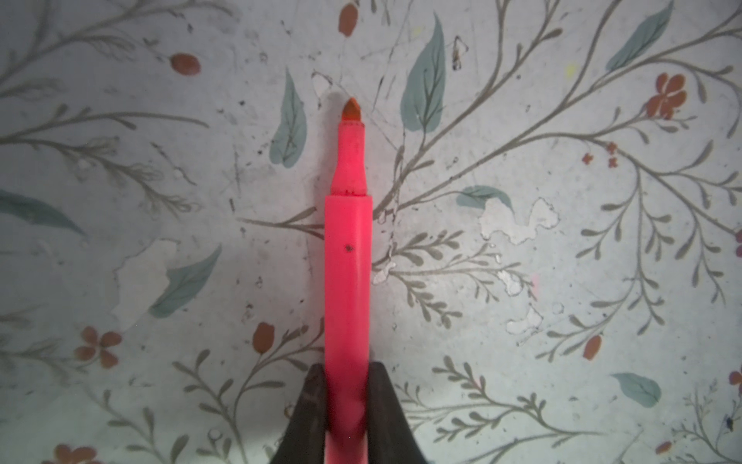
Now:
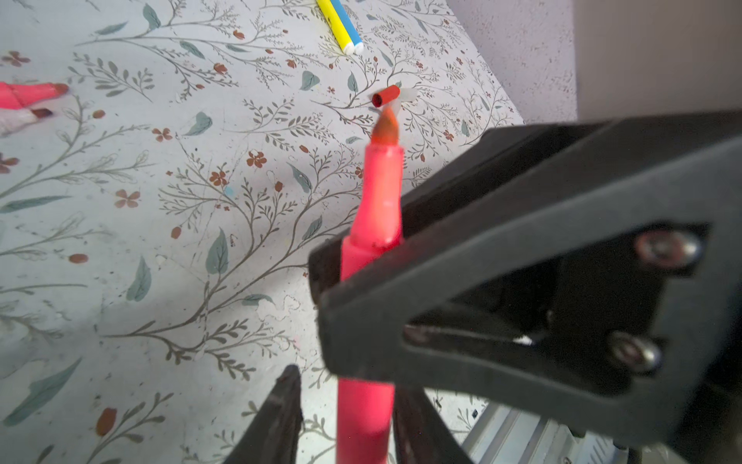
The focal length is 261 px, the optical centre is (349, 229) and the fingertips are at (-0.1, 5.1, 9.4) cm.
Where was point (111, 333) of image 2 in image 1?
[254, 218]
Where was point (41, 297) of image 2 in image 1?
[147, 137]
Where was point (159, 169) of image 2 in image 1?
out of view
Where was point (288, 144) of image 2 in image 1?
out of view
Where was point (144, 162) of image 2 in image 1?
out of view
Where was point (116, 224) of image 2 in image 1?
out of view
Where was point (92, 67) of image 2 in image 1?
out of view
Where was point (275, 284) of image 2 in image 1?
[524, 172]
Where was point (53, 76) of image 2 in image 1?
out of view
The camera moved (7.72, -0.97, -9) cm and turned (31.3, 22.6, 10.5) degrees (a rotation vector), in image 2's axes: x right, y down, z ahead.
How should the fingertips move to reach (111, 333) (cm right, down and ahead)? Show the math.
In image 1: (254, 218)
Lens distortion: small
With the camera's turn undone = (254, 218) rotated by (-31.3, -22.6, -10.5) degrees = (86, 440)
Shift in y = 440 - 333 = 107 px
Pixels from centre = 440 - 229 = 211 px
Depth = (focal length * move down - pixels from centre * move ahead) / shift = (261 * (-0.97) - 211 * (-9)) / 107 = (-253.17 - (-1899)) / 107 = 1645.83 / 107 = 15.4 cm
Right of the camera ≈ -14.1 cm
Down from the camera ≈ 5.8 cm
From the fingertips = (right, down, depth) - fingertips = (-14.1, 5.8, 15.4) - (-0.1, 5.1, 9.4) = (-14.0, 0.7, 6.0) cm
Would the fingertips close on that exact spot? no
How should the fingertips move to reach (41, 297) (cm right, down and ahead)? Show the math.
In image 1: (147, 137)
Lens distortion: small
With the camera's turn undone = (147, 137) rotated by (-31.3, -22.6, -10.5) degrees = (-114, 350)
Shift in x = -114 - 41 = -155 px
Pixels from centre = -114 - 349 = -463 px
Depth = (focal length * move right - pixels from centre * move ahead) / shift = (261 * 7.72 - (-463) * (-9)) / (-155) = (2014.92 - 4167) / (-155) = -2152.08 / (-155) = 13.9 cm
Right of the camera ≈ -16.5 cm
Down from the camera ≈ 3.5 cm
From the fingertips = (right, down, depth) - fingertips = (-16.5, 3.5, 13.9) - (-0.1, 5.1, 9.4) = (-16.4, -1.6, 4.5) cm
Would the fingertips close on that exact spot? no
